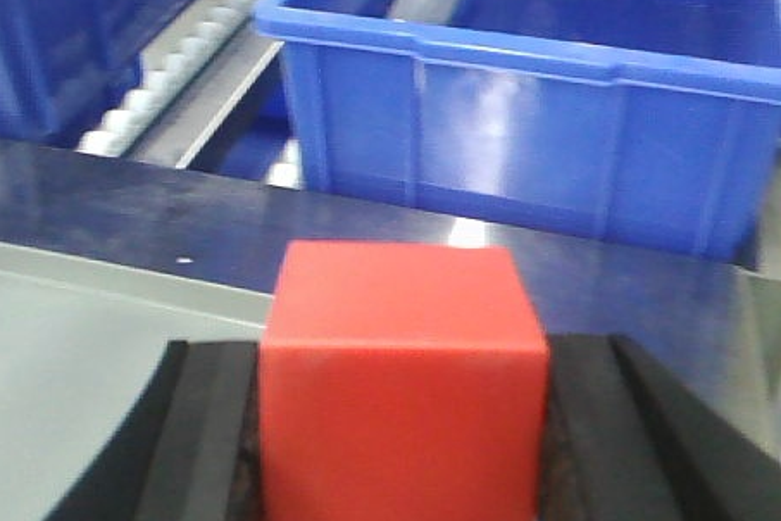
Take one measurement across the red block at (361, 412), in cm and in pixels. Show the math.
Actual size ≈ 3.4 cm
Opposite edges: (259, 410), (543, 417)
Size in the image = √((543 - 259)² + (417 - 410)²) = 284 px
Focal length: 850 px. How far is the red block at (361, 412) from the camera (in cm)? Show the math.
Depth = focal length × actual size / size in the image = 850 × 3.4 / 284 = 10.2 cm
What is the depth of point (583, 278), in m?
0.526
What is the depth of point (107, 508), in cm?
8.2
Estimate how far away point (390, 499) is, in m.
0.106
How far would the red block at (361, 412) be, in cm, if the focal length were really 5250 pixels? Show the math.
Depth = focal length × actual size / size in the image = 5250 × 3.4 / 284 = 62.9 cm
